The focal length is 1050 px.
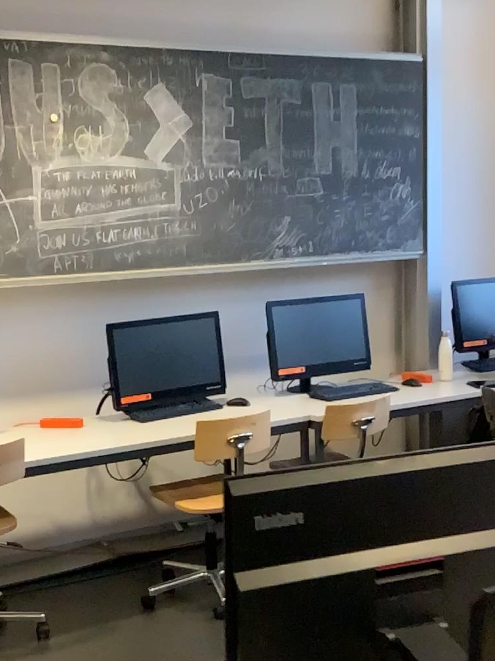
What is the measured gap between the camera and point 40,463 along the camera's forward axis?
4.04 metres

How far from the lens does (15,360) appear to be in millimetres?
4785

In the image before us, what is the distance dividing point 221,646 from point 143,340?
3.22 meters

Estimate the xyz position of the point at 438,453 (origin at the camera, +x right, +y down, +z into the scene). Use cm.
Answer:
(30, 19, 164)

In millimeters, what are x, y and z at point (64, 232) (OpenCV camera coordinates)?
(-804, -430, 4609)

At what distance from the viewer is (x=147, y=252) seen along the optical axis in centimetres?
484

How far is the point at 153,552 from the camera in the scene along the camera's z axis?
4.87 meters

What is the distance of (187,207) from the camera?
4.96 meters

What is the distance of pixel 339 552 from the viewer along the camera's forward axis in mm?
1556

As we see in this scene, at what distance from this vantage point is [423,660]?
5.24ft

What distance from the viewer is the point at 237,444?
418 cm

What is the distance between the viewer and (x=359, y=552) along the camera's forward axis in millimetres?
1564

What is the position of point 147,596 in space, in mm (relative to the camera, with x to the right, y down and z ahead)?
(-425, 1140, 4425)
